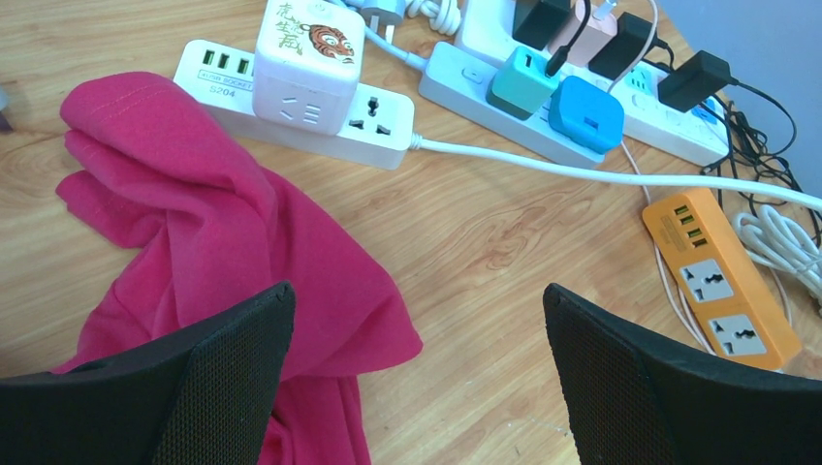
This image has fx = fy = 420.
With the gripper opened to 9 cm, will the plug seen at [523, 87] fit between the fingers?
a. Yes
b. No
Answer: a.
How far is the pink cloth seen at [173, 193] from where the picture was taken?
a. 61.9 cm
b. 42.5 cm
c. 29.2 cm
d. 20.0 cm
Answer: d.
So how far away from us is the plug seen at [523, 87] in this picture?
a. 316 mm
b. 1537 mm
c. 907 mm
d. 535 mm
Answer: a.
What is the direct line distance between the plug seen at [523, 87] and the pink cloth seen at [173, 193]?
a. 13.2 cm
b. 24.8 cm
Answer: b.
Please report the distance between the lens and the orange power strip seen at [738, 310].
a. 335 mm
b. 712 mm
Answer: a.
